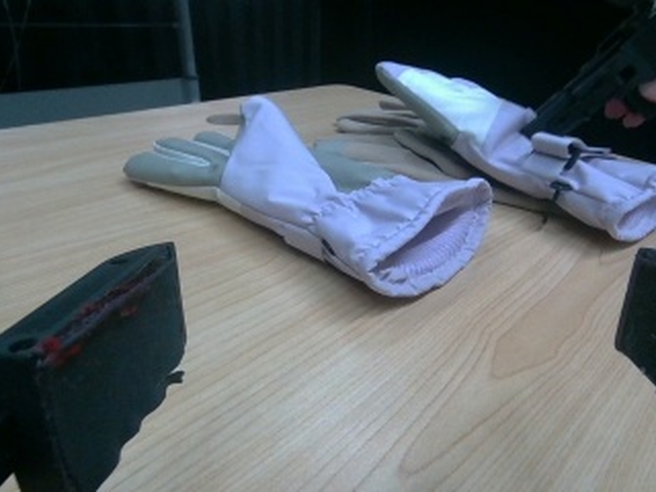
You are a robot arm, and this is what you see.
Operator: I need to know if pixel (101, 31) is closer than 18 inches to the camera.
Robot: No.
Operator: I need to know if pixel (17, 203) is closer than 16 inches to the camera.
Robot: Yes.
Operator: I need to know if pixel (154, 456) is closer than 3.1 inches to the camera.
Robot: No.
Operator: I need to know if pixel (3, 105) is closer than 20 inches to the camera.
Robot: No.
